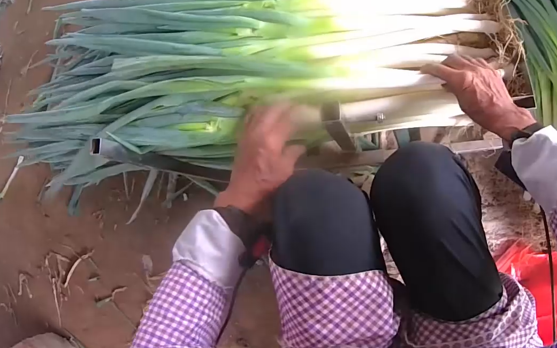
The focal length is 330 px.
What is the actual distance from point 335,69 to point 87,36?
0.52m

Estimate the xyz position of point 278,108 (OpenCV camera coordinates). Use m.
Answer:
(-0.001, -0.090, 0.448)

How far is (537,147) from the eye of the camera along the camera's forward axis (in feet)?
0.94

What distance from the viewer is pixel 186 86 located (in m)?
0.44

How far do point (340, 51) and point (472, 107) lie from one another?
22.0cm

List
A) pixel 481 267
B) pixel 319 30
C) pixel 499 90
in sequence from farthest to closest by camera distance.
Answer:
pixel 319 30 → pixel 499 90 → pixel 481 267

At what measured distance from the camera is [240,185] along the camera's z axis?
1.399 ft

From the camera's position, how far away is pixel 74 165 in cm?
52.0

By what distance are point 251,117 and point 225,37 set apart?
6.07 inches

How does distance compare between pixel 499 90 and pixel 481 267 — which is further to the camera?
pixel 499 90

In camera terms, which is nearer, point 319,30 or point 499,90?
point 499,90

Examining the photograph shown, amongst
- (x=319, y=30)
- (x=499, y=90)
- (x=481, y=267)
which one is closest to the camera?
(x=481, y=267)

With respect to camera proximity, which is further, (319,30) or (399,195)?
(319,30)

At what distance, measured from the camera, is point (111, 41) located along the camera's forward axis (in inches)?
21.57

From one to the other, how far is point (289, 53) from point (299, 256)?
0.32 m

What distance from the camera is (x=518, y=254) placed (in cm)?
65.9

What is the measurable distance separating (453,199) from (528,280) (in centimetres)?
65.6

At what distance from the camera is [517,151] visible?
0.32 meters

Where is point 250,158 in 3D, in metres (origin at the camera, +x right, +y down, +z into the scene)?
(-0.037, -0.020, 0.425)

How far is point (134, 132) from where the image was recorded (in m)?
0.48

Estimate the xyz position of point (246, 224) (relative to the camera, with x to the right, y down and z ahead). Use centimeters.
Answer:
(-4.1, 6.3, 41.1)

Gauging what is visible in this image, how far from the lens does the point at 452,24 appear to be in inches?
17.21

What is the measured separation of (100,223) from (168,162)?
0.65 metres
